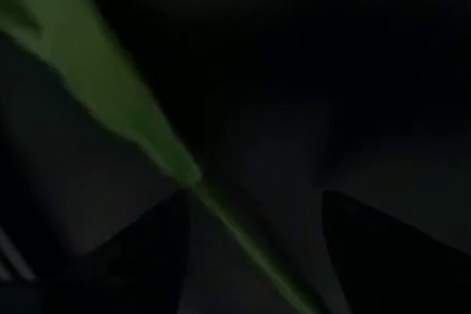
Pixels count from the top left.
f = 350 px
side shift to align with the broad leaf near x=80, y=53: left 0.05 m
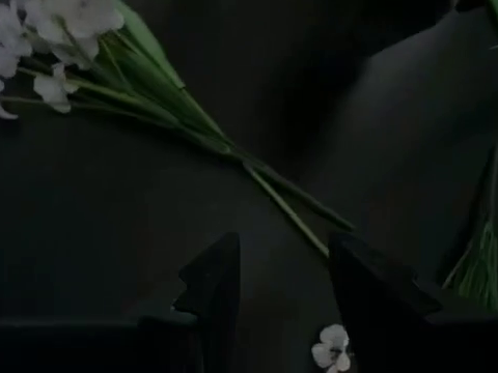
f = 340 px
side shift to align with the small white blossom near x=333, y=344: right 0.05 m
